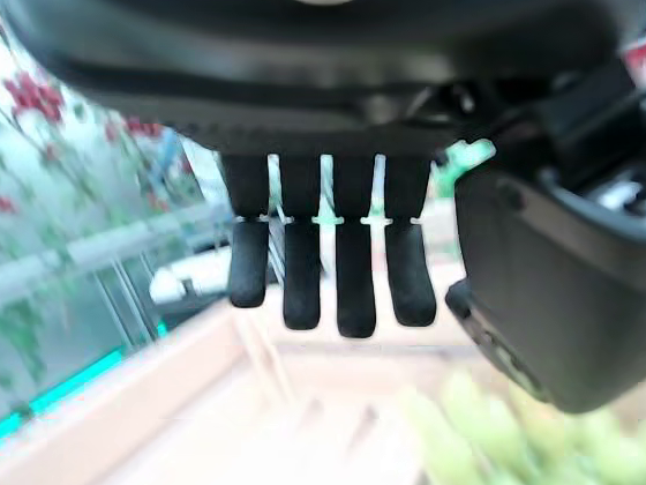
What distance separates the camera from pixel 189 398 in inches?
13.06

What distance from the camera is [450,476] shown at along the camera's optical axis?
16.5 cm

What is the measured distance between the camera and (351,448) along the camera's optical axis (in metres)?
0.278

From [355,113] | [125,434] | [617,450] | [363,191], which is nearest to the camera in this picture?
[355,113]

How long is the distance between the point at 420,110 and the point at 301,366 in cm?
34.1

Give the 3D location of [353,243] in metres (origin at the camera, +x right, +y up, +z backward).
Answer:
(0.011, 0.000, -0.127)

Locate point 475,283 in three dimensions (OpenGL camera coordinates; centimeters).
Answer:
(3.8, -1.0, -8.8)

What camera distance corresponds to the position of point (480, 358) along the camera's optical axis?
0.258 metres

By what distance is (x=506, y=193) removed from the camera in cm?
6.8

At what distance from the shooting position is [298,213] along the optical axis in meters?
0.126

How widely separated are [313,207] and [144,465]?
11.79 inches

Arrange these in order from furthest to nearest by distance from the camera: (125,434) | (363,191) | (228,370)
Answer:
1. (228,370)
2. (125,434)
3. (363,191)

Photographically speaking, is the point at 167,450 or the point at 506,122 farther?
the point at 167,450

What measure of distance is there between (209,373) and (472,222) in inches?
13.45

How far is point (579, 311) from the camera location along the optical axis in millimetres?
67

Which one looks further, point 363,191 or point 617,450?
point 617,450

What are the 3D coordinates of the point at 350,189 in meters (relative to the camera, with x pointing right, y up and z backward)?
(0.009, 0.017, -0.115)

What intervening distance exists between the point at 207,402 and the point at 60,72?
1.158 ft

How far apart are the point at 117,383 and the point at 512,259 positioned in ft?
1.079

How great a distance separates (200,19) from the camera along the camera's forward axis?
1.78 inches

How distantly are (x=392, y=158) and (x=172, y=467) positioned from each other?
0.337 meters

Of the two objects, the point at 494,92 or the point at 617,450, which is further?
the point at 617,450

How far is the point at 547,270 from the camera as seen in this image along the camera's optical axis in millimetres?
69
